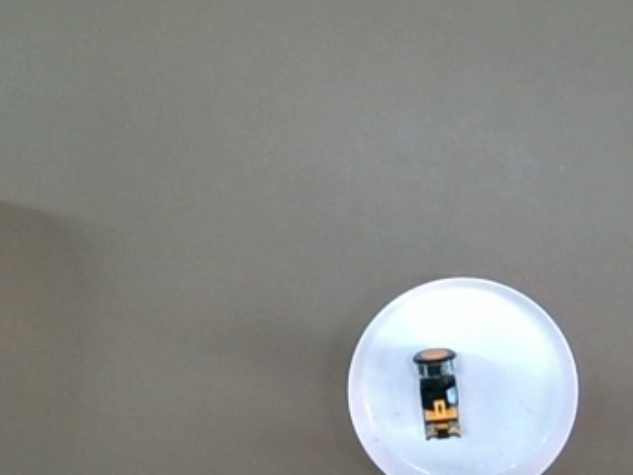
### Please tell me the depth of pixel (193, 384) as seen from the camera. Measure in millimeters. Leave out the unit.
614

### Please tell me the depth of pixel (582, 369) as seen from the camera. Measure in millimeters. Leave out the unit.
551

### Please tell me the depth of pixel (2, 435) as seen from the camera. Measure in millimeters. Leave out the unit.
647

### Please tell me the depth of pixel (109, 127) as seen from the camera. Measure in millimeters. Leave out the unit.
630

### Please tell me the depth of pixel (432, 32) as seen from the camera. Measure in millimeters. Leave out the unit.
579

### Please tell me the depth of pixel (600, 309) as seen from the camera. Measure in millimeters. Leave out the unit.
549

